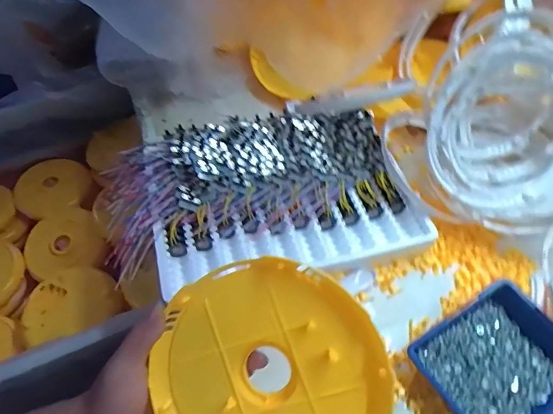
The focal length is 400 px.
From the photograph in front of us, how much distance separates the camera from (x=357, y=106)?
0.621 m

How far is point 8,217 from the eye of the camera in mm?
923

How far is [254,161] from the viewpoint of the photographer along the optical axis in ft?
1.827

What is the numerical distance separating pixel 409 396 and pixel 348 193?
0.248m

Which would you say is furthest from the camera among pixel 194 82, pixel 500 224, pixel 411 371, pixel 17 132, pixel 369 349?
pixel 17 132

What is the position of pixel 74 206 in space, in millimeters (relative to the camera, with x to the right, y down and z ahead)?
(-475, -2, 910)

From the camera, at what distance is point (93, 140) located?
974mm

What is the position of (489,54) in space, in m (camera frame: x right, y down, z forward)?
(0.260, -0.188, 0.517)

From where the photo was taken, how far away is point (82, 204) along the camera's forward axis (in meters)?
0.906

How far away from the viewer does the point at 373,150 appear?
22.62 inches

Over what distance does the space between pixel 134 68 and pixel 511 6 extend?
0.549 metres

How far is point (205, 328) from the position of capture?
32.4 centimetres

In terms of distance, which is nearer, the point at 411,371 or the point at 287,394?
the point at 287,394

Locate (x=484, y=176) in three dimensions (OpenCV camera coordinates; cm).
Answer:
(28.3, -4.2, 57.5)

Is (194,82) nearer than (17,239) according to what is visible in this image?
Yes

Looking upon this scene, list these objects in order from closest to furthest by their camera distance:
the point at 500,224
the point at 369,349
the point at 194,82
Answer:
the point at 369,349, the point at 500,224, the point at 194,82

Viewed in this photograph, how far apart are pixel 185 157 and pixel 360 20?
35.8 cm

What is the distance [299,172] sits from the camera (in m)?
0.551

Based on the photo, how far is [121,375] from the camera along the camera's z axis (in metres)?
0.296

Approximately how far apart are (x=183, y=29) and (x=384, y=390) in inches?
22.75

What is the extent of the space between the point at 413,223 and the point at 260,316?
29.7 cm

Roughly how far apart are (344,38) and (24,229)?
2.771ft

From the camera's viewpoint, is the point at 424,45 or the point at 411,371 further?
the point at 424,45
